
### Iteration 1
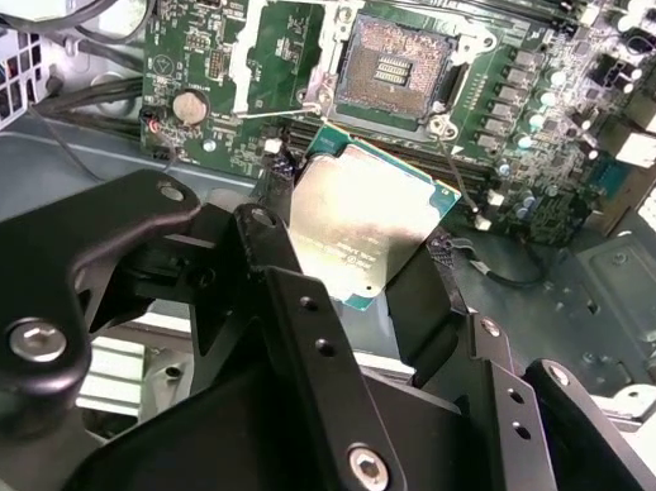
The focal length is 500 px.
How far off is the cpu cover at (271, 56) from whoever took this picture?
Around 29.1 cm
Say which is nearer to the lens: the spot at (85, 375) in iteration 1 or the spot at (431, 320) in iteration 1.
The spot at (85, 375) in iteration 1
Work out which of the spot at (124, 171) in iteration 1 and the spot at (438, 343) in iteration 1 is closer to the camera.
The spot at (438, 343) in iteration 1

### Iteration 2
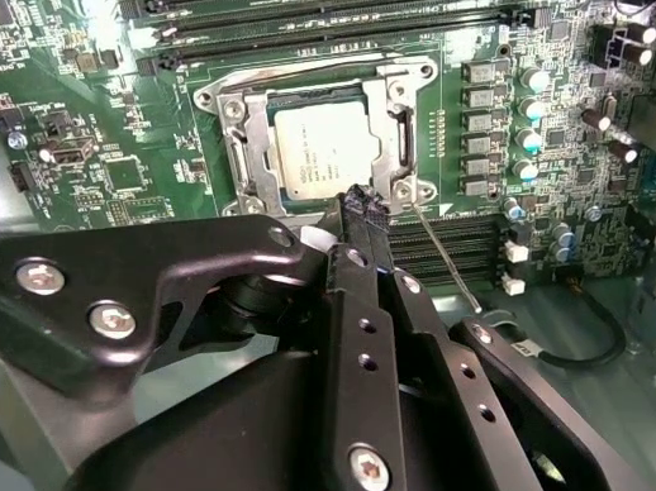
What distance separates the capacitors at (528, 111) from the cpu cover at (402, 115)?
Around 5.3 cm

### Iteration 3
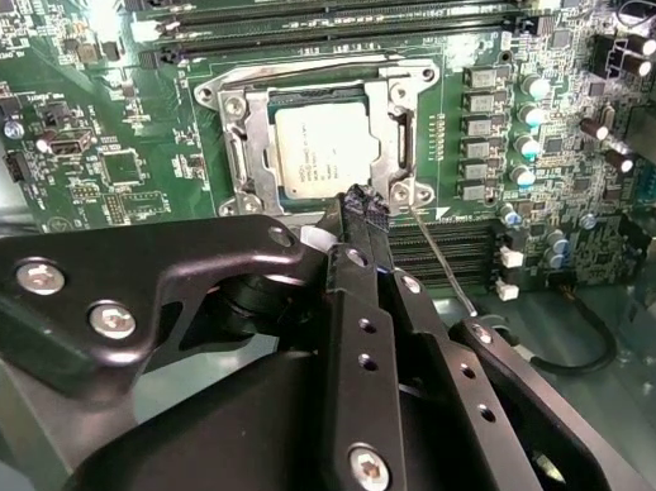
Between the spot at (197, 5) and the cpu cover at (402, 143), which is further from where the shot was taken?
The cpu cover at (402, 143)
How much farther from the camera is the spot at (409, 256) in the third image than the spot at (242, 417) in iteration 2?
18.5 cm

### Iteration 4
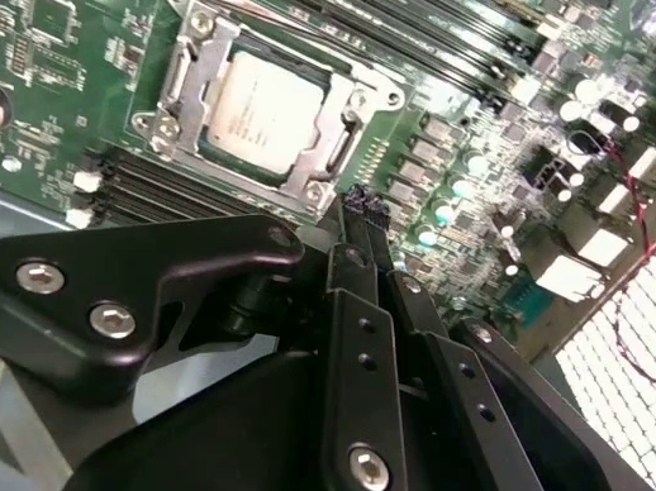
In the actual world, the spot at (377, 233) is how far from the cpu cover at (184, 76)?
Around 11.1 cm
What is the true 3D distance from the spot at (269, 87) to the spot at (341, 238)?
Around 9.3 cm
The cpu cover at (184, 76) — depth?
Around 20.2 cm
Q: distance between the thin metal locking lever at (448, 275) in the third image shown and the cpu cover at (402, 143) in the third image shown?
Around 7.8 cm

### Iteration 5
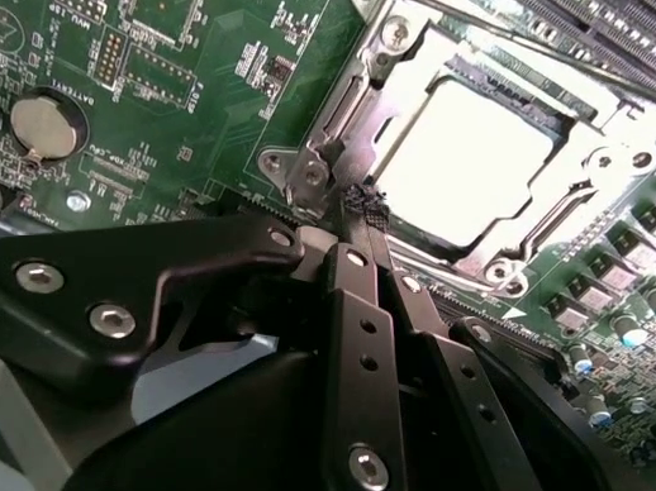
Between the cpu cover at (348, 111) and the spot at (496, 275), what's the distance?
Around 7.5 cm
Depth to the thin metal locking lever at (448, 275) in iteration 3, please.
Around 26.0 cm
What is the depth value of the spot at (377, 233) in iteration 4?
Around 14.9 cm
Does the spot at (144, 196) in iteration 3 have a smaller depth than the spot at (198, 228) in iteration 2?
Nope
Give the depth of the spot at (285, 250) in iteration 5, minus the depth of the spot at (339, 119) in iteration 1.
-20.2 cm
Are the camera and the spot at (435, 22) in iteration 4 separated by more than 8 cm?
Yep
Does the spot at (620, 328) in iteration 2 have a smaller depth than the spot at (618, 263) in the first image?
Yep
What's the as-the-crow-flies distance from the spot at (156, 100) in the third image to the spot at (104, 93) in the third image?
Around 2.2 cm
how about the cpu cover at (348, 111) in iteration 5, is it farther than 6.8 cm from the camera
Yep
